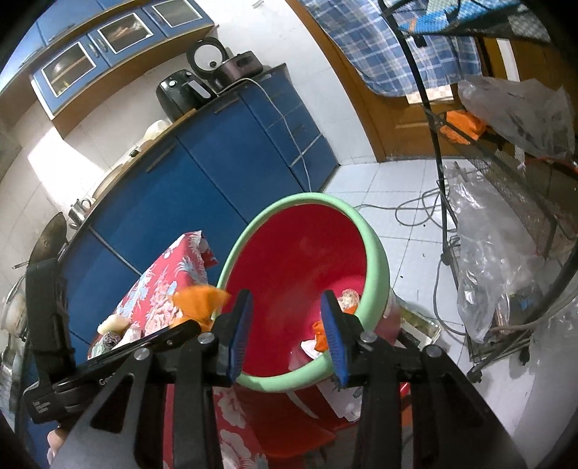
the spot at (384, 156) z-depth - 118 cm.
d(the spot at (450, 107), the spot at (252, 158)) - 102 cm.
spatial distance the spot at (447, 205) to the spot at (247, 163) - 82 cm.
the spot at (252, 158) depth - 98 cm.
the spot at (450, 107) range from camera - 71 cm.
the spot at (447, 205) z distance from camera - 42 cm.
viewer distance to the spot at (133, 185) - 64 cm.
